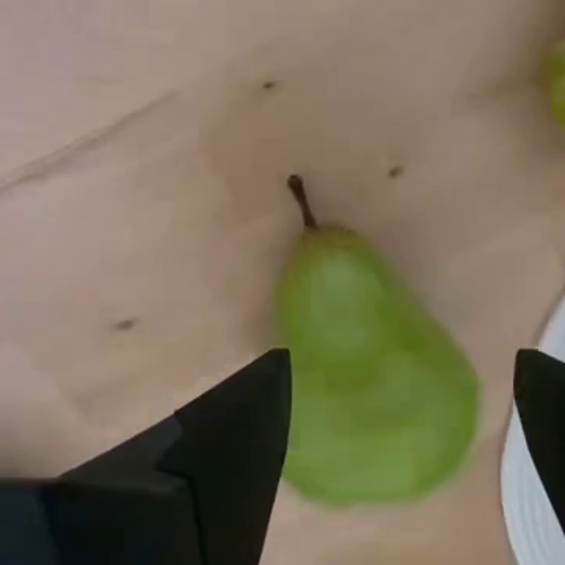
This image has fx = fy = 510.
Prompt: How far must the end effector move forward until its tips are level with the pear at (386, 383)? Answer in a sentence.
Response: The forward offset of the pear at (386, 383) from the gripper's fingertips along the tool axis is 3.5 centimeters.

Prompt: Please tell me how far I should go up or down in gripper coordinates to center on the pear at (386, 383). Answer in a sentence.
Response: The TCP, moving up or down in the gripper's own frame to center on the pear at (386, 383), needs to go 2.3 centimeters down.

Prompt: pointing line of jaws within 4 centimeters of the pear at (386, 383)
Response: yes

